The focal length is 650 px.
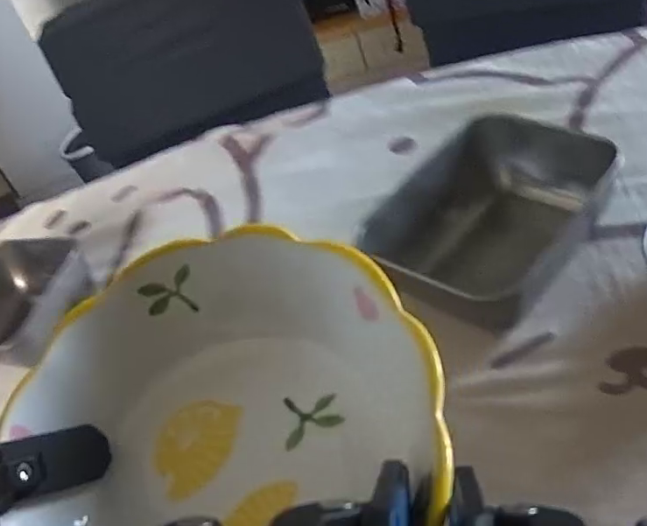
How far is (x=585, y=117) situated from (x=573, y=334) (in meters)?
0.19

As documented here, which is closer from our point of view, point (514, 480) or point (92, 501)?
point (92, 501)

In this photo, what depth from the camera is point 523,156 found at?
1.247 feet

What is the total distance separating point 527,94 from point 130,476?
15.70 inches

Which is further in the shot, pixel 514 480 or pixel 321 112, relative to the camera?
pixel 321 112

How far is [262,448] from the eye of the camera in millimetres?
182

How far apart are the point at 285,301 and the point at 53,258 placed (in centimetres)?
36.3

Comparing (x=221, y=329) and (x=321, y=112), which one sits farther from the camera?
(x=321, y=112)

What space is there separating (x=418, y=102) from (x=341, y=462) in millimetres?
390

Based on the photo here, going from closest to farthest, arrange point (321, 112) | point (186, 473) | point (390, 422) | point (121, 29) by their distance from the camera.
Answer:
point (390, 422) → point (186, 473) → point (321, 112) → point (121, 29)

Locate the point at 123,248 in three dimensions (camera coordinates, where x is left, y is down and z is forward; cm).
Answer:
(16.2, -1.3, 50.9)

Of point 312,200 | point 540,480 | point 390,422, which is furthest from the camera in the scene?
point 312,200

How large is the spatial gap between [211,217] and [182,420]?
31.1 cm

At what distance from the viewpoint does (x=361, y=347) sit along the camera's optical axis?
17.5 cm

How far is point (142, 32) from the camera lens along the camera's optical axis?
0.87 meters

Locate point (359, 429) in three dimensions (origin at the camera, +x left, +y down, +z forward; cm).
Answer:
(-0.9, 4.4, 17.0)

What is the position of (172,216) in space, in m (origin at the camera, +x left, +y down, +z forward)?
(0.121, -0.038, 0.514)

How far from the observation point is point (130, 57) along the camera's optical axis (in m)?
0.89

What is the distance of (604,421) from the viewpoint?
0.27 m

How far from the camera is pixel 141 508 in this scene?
0.19m

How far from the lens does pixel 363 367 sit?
0.17 m

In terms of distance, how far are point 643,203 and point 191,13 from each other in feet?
2.33

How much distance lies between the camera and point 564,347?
305 millimetres
